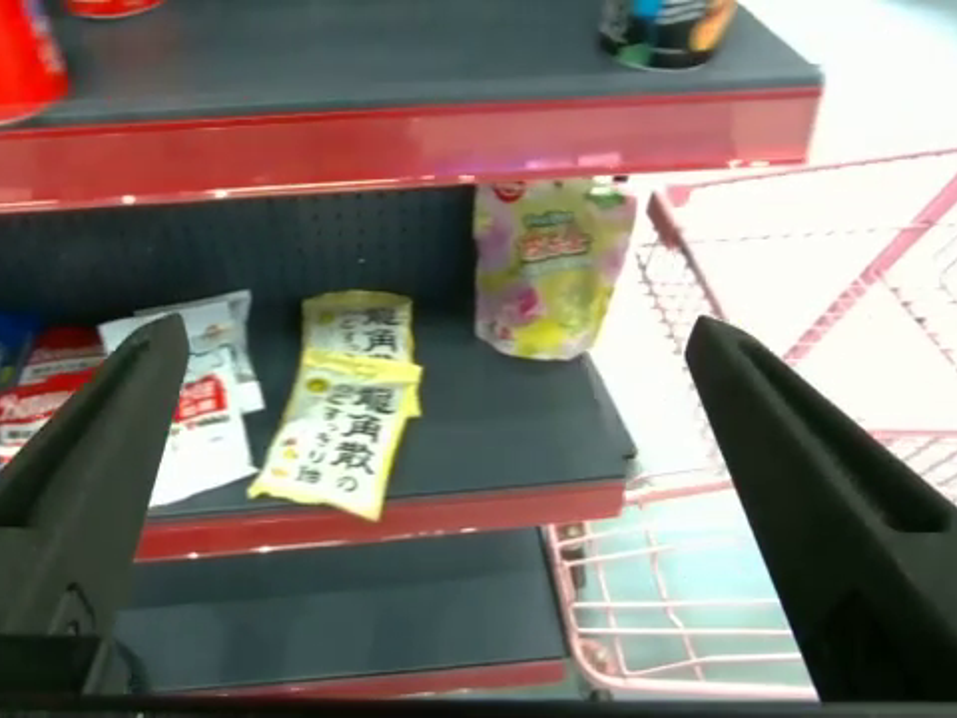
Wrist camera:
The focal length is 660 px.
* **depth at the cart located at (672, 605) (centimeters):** 101.9
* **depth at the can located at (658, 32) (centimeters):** 33.6
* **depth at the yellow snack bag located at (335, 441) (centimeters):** 65.9
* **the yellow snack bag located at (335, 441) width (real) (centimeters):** 12.1
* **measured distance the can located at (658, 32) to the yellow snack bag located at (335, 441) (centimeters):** 45.0
